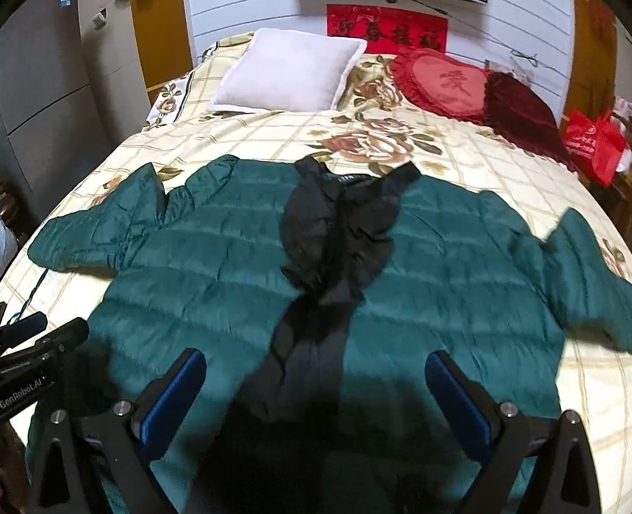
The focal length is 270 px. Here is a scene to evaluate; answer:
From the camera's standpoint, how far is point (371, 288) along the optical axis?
0.206 m

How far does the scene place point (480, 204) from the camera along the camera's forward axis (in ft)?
0.893

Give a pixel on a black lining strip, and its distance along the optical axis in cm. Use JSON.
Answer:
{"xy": [325, 256], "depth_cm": 22.8}

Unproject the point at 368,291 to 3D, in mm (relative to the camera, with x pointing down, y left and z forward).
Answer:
(26, -41, 204)

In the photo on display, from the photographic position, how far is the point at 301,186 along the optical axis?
0.305 m

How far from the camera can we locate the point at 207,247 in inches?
9.54

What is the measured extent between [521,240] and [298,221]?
23.6 centimetres

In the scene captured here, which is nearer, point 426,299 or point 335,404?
point 335,404

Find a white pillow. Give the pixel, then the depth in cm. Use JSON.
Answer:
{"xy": [291, 74], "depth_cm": 64.4}

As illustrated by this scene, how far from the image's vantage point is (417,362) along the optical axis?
15.9cm

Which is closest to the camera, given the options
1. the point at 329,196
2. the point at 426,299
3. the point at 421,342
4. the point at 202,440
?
the point at 202,440

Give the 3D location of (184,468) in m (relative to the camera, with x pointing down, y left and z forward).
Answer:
(0.118, 0.075, 0.101)

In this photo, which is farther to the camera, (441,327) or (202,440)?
(441,327)

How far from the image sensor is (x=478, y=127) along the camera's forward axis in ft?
2.368

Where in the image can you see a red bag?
[594,144]

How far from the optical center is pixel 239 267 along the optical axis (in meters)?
0.224

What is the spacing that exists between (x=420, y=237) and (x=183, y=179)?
390mm

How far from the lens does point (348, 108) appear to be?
762 mm

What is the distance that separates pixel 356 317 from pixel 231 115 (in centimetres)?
75.7

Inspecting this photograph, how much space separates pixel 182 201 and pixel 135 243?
83 mm
